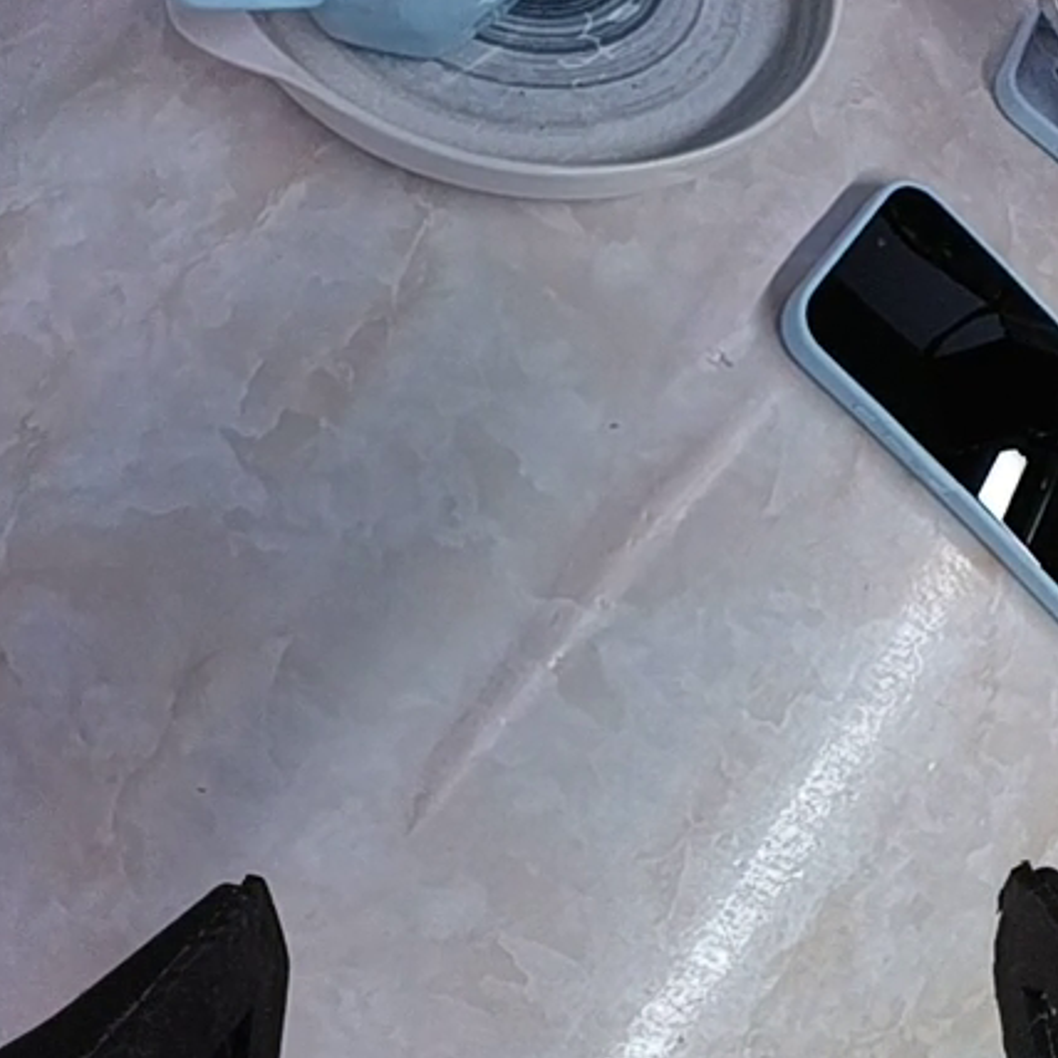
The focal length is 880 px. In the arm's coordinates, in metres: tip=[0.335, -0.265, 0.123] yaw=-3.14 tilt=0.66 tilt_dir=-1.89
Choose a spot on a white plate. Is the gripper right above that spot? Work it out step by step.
White plate: pixel (640, 63)
Spot straight below the gripper: (521, 791)
Error right in the picture ~ 0.032 m
Error up in the picture ~ 0.199 m
Picture right, in the arm's axes = (cos(yaw), sin(yaw)) = (cos(-3.14), sin(-3.14)) = (-1.000, -0.002)
Picture up, in the arm's axes = (-sin(yaw), cos(yaw)) = (0.002, -1.000)
Move = error right * picture right + error up * picture up = 0.032 * (-1.000, -0.002) + 0.199 * (0.002, -1.000) = (-0.032, -0.199) m
Target = tip + move = (0.335, -0.265) + (-0.032, -0.199) = (0.303, -0.464) m
Length of the move = sqrt((-0.032)**2 + (-0.199)**2) = 0.202 m
Lined up (within 0.02 m)? 0.202 >= 0.02, so no
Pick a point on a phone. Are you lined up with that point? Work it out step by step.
Phone: pixel (910, 323)
Spot straight below the gripper: (521, 791)
Error right in the picture ~ 0.110 m
Error up in the picture ~ 0.124 m
Picture right, in the arm's axes = (cos(yaw), sin(yaw)) = (cos(-3.14), sin(-3.14)) = (-1.000, -0.002)
Picture up, in the arm's axes = (-sin(yaw), cos(yaw)) = (0.002, -1.000)
Move = error right * picture right + error up * picture up = 0.110 * (-1.000, -0.002) + 0.124 * (0.002, -1.000) = (-0.110, -0.124) m
Target = tip + move = (0.335, -0.265) + (-0.110, -0.124) = (0.225, -0.389) m
Length of the move = sqrt((-0.110)**2 + (-0.124)**2) = 0.166 m
Lined up (within 0.02 m)? 0.166 >= 0.02, so no
